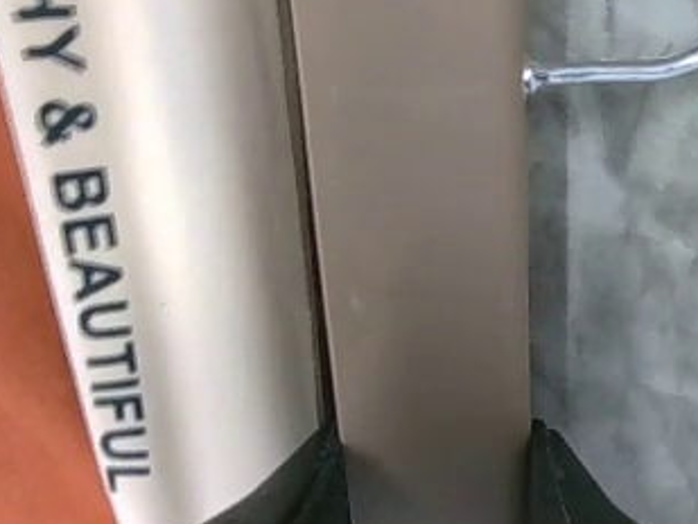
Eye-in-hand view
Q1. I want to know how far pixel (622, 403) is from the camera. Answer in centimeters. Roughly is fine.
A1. Around 15 centimeters.

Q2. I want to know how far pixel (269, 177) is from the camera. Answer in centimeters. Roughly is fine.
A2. Around 13 centimeters.

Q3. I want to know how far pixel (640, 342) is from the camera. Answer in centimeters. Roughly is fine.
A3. Around 14 centimeters.

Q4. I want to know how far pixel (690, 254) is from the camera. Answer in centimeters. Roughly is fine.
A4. Around 13 centimeters.

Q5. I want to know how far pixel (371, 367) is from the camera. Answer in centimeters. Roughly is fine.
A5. Around 13 centimeters.

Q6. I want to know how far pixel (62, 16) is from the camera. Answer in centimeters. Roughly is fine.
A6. Around 12 centimeters.

